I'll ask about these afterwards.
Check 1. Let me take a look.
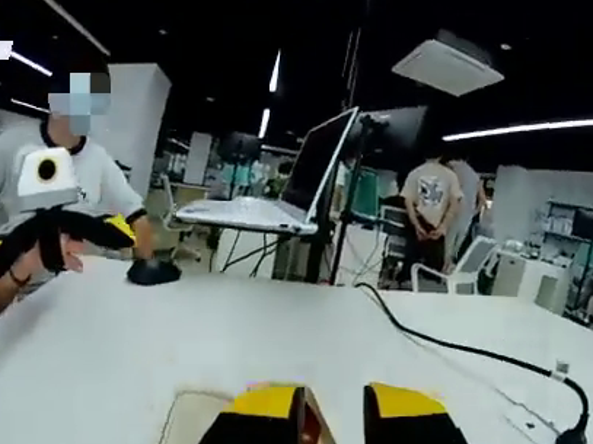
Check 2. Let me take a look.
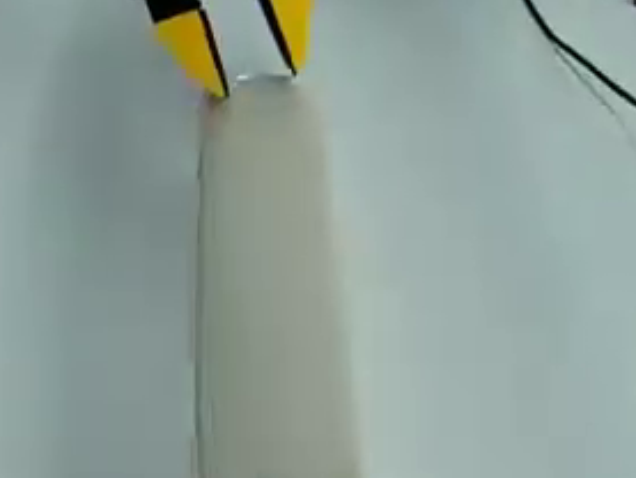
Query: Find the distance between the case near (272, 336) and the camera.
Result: Depth: 16.3 centimetres.
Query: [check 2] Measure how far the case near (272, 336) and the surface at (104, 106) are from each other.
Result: Close to 17.9 centimetres.
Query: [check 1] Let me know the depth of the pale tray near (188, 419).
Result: Its depth is about 19.3 centimetres.
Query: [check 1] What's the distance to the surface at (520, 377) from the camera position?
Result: Depth: 29.4 centimetres.
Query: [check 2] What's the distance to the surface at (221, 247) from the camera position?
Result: 18.2 centimetres.
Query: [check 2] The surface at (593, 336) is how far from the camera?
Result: The camera is 23.6 centimetres from the surface at (593, 336).
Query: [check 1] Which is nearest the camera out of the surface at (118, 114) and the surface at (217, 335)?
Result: I'd say the surface at (217, 335).
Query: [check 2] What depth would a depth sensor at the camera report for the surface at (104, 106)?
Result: About 25.4 centimetres from the camera.
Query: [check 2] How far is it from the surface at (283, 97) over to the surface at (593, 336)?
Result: About 20.8 centimetres, straight-line.
